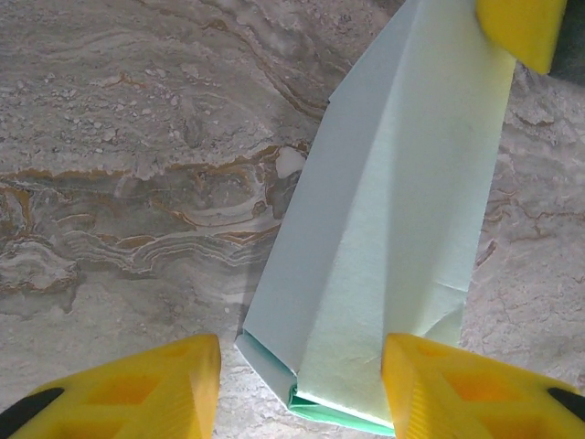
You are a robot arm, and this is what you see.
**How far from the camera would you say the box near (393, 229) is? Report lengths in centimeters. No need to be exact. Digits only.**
10

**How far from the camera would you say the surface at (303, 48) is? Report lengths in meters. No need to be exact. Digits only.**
0.22

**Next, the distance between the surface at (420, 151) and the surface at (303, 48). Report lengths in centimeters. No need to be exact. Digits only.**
15

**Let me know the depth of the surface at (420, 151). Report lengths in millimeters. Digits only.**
108

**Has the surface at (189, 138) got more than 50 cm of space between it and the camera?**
nope

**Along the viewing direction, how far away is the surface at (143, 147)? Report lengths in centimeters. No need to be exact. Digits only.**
19

